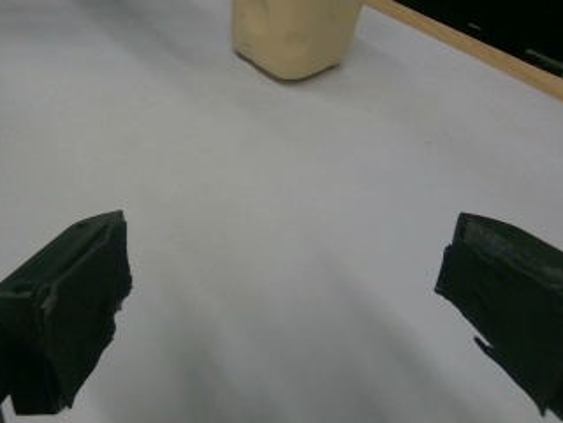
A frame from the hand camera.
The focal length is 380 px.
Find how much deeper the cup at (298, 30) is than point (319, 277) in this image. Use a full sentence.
Behind point (319, 277), at a greater camera distance, sits the cup at (298, 30), by 78mm.
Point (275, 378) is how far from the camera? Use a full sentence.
From where the picture was taken, point (275, 378) is about 162mm away.
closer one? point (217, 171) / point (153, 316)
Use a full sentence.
Looking at point (217, 171) and point (153, 316), what sits nearer the lens is point (153, 316).
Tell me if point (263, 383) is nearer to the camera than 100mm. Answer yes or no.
no
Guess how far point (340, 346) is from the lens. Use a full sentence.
The scene depth at point (340, 346) is 176mm.
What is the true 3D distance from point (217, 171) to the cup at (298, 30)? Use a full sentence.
The 3D distance between point (217, 171) and the cup at (298, 30) comes to 124mm.
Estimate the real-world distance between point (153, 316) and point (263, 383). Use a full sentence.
The straight-line distance between point (153, 316) and point (263, 383) is 57mm.
